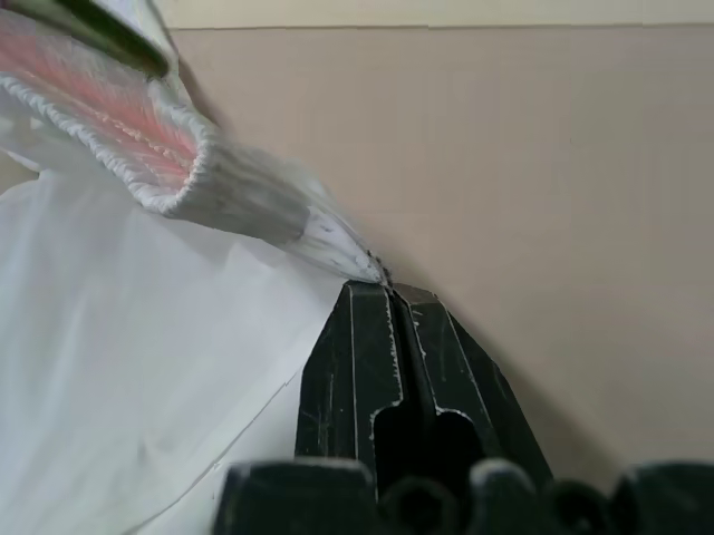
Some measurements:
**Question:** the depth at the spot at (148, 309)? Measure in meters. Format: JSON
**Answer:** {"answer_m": 0.181}

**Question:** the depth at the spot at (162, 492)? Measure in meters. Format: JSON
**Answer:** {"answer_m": 0.144}

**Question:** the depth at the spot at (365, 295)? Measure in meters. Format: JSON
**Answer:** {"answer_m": 0.078}

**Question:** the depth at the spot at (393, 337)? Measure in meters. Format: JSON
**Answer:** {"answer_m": 0.068}

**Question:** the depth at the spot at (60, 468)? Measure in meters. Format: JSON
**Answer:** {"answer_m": 0.155}

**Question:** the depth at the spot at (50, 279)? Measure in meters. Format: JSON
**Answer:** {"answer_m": 0.194}

